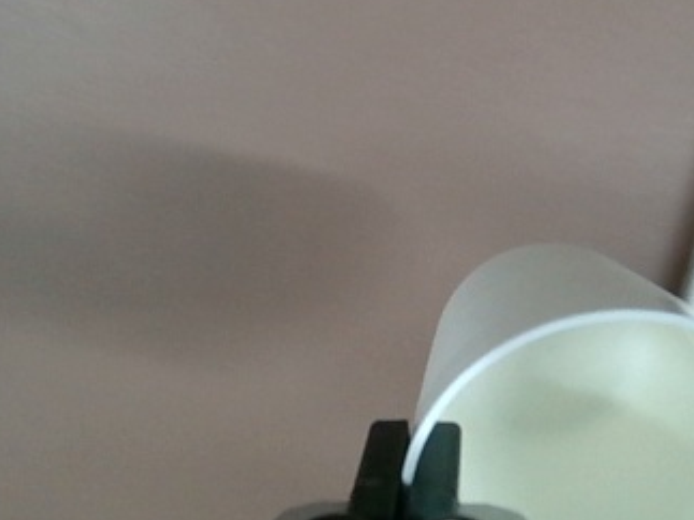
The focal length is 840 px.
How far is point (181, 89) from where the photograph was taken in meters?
0.314

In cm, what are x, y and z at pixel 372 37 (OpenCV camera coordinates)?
(1.0, -8.4, 31.2)

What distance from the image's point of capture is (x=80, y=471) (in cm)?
34.2

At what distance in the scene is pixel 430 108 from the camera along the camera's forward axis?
317 mm

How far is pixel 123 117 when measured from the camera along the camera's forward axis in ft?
1.036

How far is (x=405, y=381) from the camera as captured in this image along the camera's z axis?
1.110 feet

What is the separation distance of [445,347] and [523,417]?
3.7 centimetres

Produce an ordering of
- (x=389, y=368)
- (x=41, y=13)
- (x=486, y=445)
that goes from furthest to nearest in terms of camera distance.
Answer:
(x=389, y=368) → (x=41, y=13) → (x=486, y=445)

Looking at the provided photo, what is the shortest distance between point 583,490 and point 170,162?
19.9cm

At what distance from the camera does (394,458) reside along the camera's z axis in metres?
0.151

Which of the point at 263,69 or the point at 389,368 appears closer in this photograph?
the point at 263,69

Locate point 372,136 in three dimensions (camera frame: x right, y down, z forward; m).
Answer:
(0.010, -0.048, 0.319)

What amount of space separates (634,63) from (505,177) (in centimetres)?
6.9

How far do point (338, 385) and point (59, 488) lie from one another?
0.367ft

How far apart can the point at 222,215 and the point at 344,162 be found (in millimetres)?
50

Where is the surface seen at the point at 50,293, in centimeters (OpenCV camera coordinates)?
(-10.8, 1.1, 32.8)

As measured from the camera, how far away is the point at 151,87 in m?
0.314

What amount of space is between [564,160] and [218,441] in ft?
0.574

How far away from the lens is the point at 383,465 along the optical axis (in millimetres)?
148

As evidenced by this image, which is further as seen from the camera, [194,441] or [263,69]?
[194,441]

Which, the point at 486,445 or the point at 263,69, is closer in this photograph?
the point at 486,445

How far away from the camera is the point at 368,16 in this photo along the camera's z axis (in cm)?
31.0

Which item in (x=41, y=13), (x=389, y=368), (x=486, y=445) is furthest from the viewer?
(x=389, y=368)
